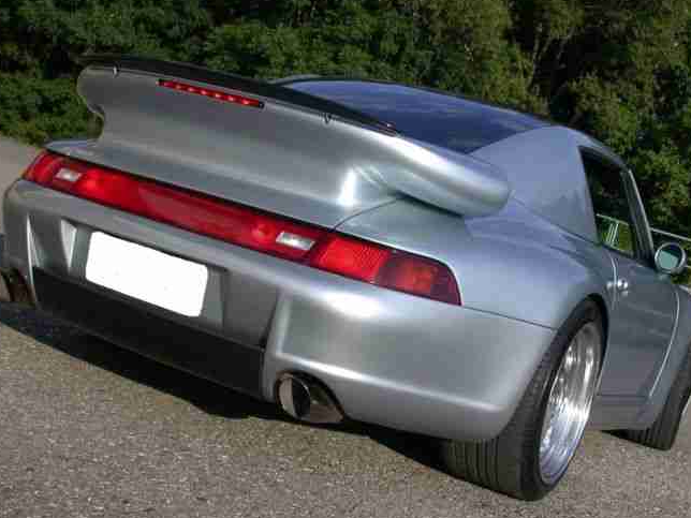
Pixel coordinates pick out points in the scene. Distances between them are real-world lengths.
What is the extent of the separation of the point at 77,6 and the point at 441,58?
8.41 m

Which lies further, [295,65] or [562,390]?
[295,65]

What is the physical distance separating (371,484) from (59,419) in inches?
41.1

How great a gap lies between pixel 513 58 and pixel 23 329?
123ft

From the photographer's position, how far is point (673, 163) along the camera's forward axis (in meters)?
39.8

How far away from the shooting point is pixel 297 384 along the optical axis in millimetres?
3811

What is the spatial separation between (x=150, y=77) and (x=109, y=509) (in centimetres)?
151

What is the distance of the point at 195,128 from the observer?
4.09 m

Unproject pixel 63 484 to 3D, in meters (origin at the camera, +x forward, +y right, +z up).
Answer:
(3.53, -0.78, -0.63)

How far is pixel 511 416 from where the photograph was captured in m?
3.99

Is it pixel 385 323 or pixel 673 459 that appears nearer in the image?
pixel 385 323

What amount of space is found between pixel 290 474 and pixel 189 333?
0.57 m

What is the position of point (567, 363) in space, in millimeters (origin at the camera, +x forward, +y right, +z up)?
(4445, 780, -367)

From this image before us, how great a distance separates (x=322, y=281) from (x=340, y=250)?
0.11m

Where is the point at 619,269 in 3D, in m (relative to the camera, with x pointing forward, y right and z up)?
(4.84, 1.05, -0.04)

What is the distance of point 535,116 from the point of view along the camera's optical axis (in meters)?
5.13

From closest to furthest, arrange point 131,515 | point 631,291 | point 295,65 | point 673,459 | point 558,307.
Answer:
point 131,515, point 558,307, point 631,291, point 673,459, point 295,65

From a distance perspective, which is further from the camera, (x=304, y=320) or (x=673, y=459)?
(x=673, y=459)

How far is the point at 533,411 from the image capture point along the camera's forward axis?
13.3 ft

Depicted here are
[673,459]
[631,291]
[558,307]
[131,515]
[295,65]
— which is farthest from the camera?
[295,65]

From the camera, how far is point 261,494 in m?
3.78

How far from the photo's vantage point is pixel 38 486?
3.47 meters

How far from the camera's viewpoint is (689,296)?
20.1ft
